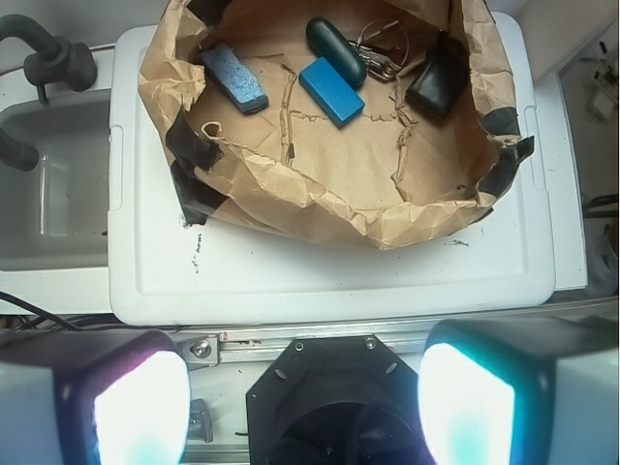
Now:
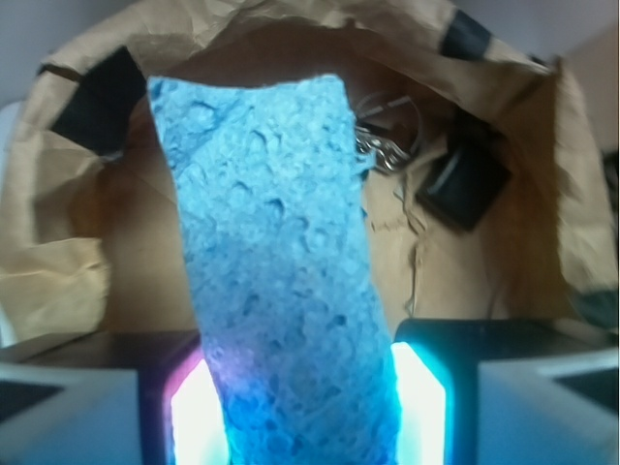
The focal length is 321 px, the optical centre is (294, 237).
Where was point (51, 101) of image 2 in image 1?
out of view
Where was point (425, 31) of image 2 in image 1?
out of view
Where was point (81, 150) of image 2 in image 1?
[199, 22]
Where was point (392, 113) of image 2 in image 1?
[389, 39]
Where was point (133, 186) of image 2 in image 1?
[212, 80]
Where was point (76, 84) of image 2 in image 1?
out of view
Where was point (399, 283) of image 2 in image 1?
[389, 157]
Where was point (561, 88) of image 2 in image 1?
out of view
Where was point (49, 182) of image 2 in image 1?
[184, 32]
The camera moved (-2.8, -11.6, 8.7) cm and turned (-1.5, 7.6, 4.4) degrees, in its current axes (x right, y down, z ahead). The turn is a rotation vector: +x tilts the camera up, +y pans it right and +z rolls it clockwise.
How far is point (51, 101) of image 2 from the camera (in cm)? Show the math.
Same point in image 1: out of view, so can't triangulate
Depth by eye ≈ 9.8 cm
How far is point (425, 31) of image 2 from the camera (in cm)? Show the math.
Same point in image 1: out of view, so can't triangulate
Depth by eye ≈ 11.4 cm
